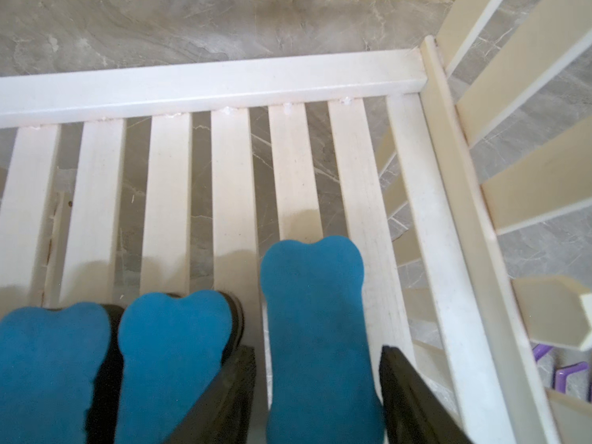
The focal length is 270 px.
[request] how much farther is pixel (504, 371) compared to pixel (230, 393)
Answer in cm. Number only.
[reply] 2
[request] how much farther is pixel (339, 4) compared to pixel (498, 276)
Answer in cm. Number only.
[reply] 24
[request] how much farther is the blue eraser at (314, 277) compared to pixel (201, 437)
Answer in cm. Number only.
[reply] 4
